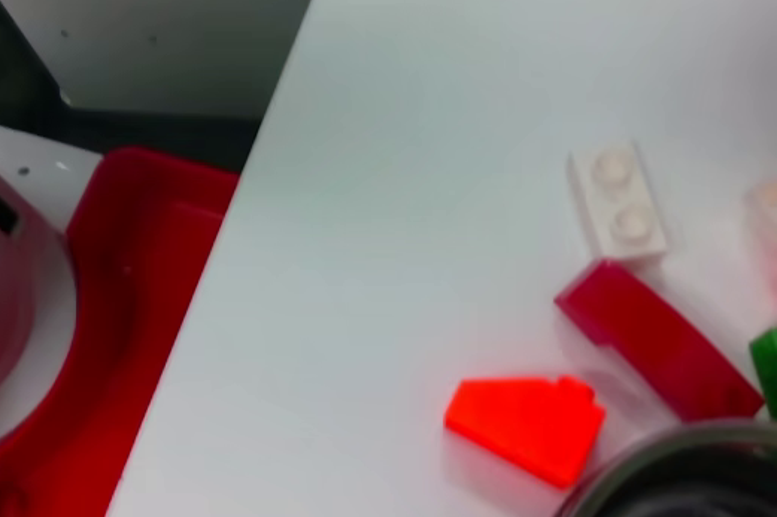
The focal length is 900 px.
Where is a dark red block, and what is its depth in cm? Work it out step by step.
Location: (622, 316)
Edge pixels: (640, 373), (686, 320)
Apparent size = √((686 - 640)² + (373 - 320)²) = 70 px
True size ≈ 1.6 cm
Depth = focal length × true size / apparent size = 900 × 1.6 / 70 = 20.6 cm
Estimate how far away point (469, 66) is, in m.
0.257
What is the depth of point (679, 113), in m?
0.244
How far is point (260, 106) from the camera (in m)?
1.021
